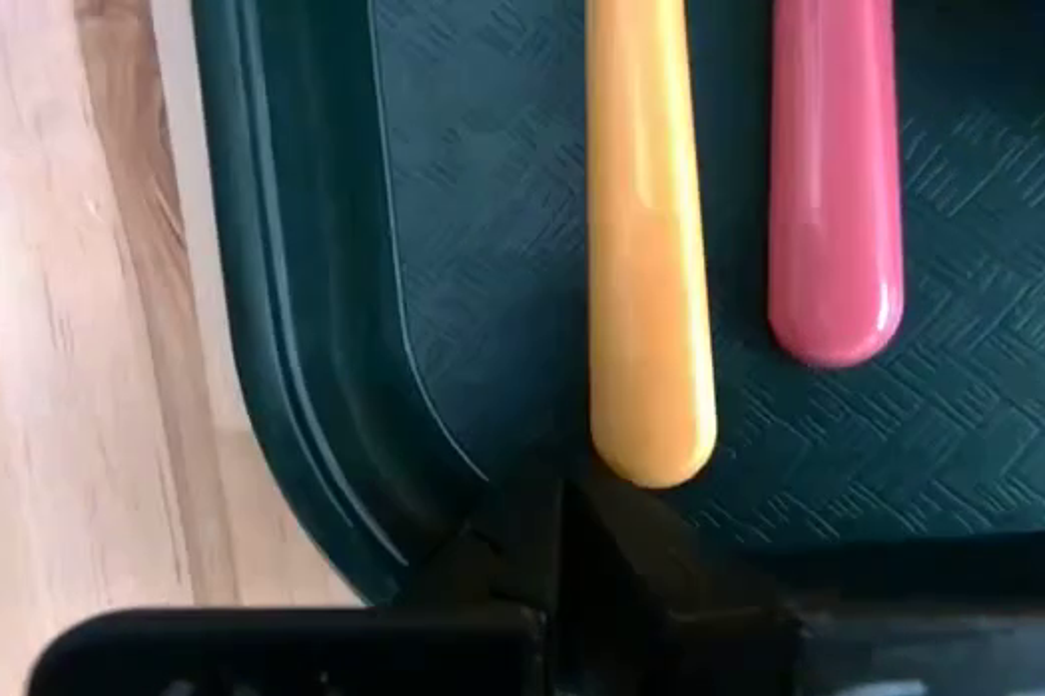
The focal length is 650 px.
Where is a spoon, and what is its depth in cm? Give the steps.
Pixel: (651, 238)
Endpoints: (587, 245), (703, 242)
Span in pixels = √((703 − 587)² + (245 − 242)²) = 116 px
True span ≈ 1.7 cm
Depth = focal length × true span / span in pixels = 650 × 1.7 / 116 = 9.5 cm
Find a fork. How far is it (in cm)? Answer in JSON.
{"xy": [832, 180], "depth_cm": 9.5}
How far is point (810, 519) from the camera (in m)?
0.102
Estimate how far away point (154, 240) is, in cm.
11.7
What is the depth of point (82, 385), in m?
0.121
